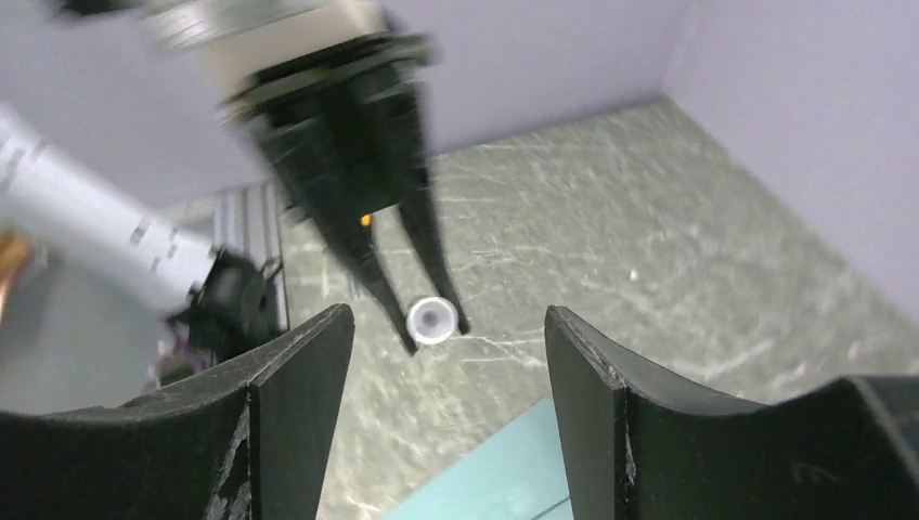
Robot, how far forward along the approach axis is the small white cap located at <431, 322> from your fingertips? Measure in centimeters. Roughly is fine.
Around 3 centimeters to go.

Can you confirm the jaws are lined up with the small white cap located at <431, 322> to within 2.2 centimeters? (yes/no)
no

